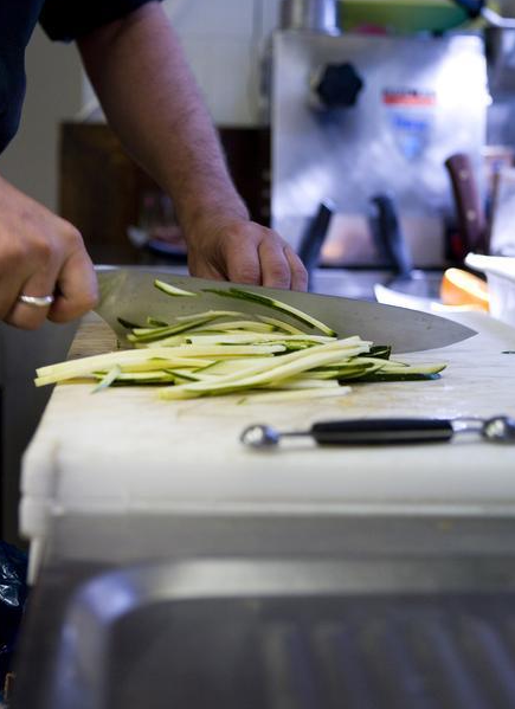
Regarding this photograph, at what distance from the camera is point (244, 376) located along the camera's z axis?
805mm

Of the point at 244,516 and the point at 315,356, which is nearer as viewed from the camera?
the point at 244,516

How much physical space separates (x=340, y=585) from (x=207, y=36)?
272cm

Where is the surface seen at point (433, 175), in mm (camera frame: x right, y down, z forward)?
(414, -420, 2477)

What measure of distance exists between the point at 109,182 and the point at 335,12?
827 mm

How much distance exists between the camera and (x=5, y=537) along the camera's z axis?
210cm

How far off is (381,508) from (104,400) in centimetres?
23

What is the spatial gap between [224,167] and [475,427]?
819mm

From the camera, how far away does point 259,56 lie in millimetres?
3061

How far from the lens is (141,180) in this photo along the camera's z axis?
9.70ft

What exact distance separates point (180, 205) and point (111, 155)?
5.39 ft

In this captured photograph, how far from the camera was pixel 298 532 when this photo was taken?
601 mm

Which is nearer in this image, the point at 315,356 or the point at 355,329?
the point at 315,356

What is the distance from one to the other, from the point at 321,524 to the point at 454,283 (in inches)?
35.3

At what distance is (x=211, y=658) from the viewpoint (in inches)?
19.2

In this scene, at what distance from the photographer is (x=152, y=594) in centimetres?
54

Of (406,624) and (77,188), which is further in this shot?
(77,188)

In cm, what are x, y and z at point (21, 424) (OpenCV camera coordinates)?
(-46, 14, 205)

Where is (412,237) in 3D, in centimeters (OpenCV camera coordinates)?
(36, -27, 247)

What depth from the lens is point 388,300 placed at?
1.30 m

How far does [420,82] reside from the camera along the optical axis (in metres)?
2.45

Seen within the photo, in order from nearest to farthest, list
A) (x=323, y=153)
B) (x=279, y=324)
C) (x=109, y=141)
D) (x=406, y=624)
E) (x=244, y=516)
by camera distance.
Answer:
(x=406, y=624), (x=244, y=516), (x=279, y=324), (x=323, y=153), (x=109, y=141)

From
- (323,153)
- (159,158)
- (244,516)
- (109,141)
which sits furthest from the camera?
(109,141)
